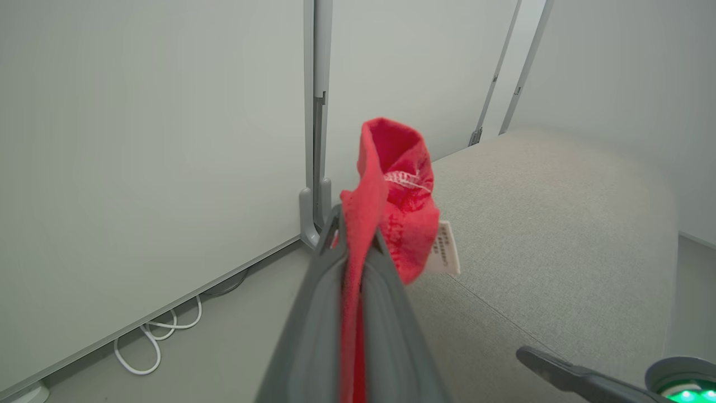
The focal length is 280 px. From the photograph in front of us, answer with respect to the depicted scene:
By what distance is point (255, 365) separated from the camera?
600 mm

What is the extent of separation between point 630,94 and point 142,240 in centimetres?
158.2

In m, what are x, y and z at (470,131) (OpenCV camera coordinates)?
(0.594, -0.327, 1.416)

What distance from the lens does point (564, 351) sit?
32.9cm

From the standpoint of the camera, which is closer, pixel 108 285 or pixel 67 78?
pixel 67 78

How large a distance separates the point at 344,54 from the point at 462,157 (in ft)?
1.383

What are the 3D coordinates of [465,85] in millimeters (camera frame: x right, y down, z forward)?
(466, -462, 1158)

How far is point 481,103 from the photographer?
4.441 feet

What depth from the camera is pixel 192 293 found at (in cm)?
65.8

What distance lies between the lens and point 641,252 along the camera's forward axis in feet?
1.502

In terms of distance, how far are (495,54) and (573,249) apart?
1.077 meters

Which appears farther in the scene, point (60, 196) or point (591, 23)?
point (591, 23)

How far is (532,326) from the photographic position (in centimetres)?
35.5

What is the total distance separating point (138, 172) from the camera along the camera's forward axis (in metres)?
0.467

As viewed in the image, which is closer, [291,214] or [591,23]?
[291,214]

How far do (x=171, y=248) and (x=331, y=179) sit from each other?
454mm

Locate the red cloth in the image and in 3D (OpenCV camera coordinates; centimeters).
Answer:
(397,184), at (1.7, -0.4, 11.0)

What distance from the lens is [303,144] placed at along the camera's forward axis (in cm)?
70.7
